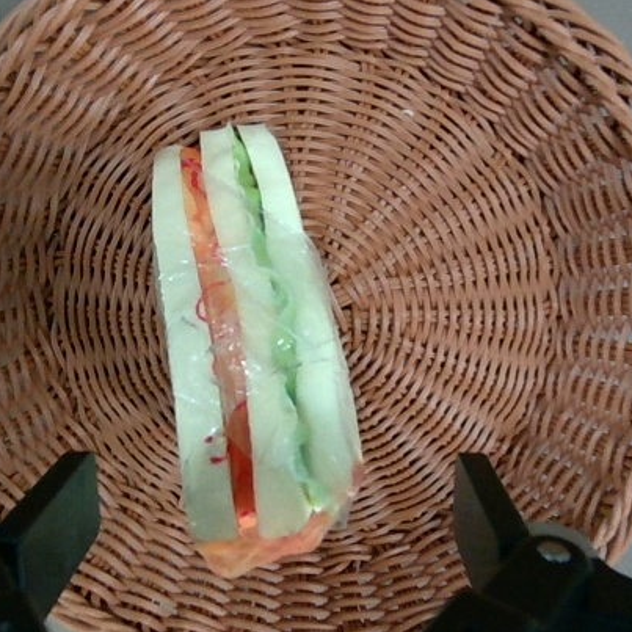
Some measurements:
Quick check: the sandwich wider than 12 centimetres? Return JSON.
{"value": false}

